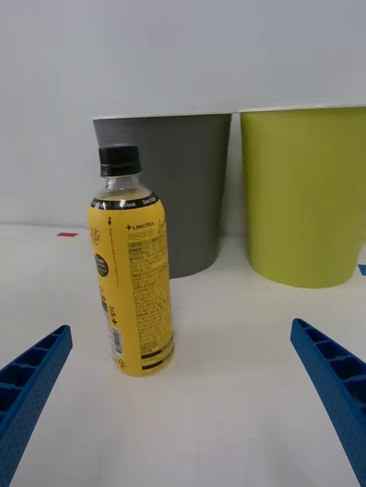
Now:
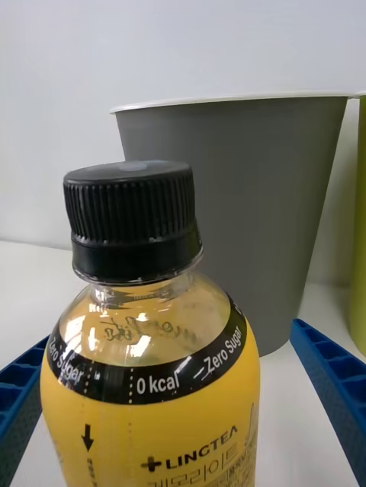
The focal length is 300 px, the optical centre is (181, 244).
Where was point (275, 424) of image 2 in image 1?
[193, 302]
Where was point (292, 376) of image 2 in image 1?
[207, 283]
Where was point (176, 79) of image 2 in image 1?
[129, 94]
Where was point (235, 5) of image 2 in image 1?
[167, 48]
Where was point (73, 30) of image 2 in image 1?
[50, 54]
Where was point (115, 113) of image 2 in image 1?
[93, 121]
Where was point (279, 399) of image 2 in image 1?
[197, 293]
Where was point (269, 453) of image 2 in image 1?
[188, 313]
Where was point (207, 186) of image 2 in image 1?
[148, 164]
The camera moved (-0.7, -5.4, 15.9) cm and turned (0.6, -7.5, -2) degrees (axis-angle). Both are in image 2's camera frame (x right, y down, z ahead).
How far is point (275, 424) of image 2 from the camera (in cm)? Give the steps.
Match in image 1: (193, 302)
Lens distortion: too large to triangulate
Depth ≈ 22.3 cm
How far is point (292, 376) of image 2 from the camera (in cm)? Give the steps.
Match in image 1: (207, 283)
Lens distortion: small
Without the rotation = (207, 283) rotated by (-0.6, 7.5, 2) degrees = (246, 289)
Shift in y = 289 − 376 = -87 px
Pixels from centre = 289 − 244 = 45 px
Depth = (focal length × move down − pixels from centre × move ahead) / shift = (300 × (-5.4) − 45 × 15.9) / (-87) = (-1620 − 715.5) / (-87) = -2335.5 / (-87) = 26.8 cm
